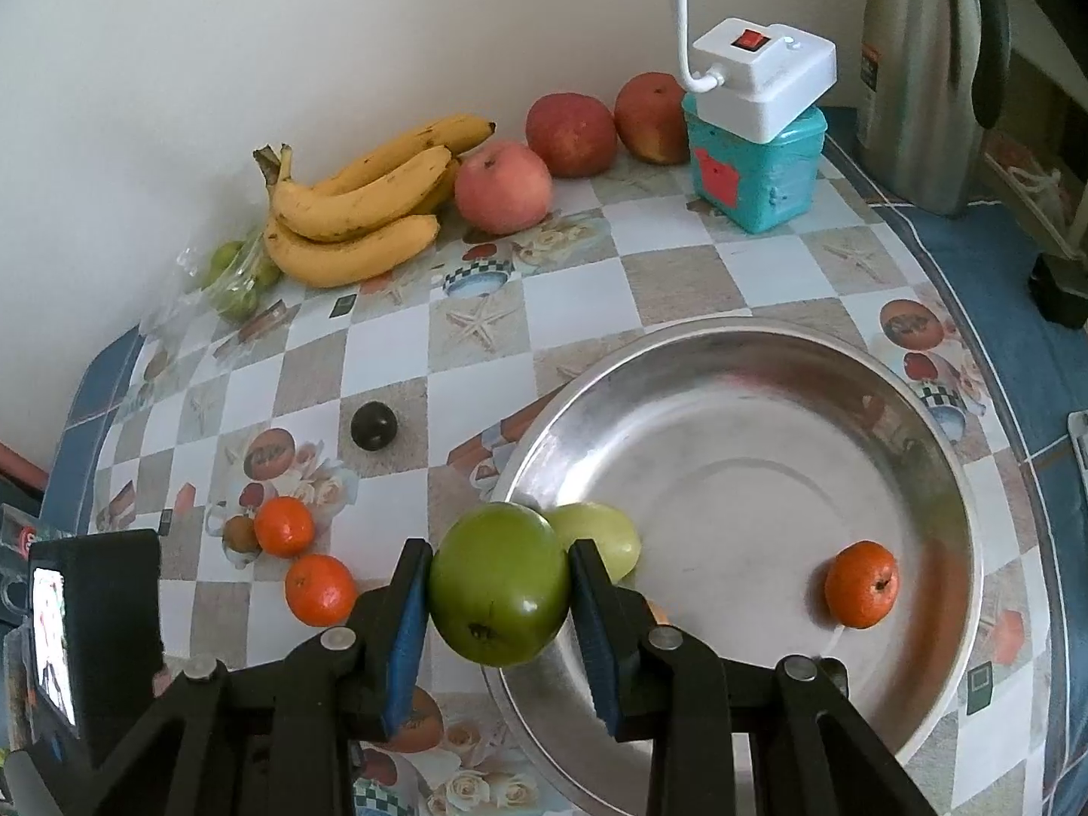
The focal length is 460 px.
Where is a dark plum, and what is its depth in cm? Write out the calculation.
Position in the image: (373, 426)
Edge pixels: (356, 445), (391, 409)
Span in the image = sqrt((391 - 356)**2 + (445 - 409)**2) = 50 px
Real span ~ 3.0 cm
Depth = focal length * real span / span in the image = 460 * 3.0 / 50 = 27.6 cm
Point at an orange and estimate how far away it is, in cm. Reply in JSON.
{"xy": [860, 584], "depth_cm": 13.7}
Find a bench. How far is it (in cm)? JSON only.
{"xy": [686, 270], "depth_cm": 26.0}
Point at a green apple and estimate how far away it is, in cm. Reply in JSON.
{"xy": [500, 582], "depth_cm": 10.0}
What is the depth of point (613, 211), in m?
0.303
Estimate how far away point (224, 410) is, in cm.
34.8
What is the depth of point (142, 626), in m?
0.082
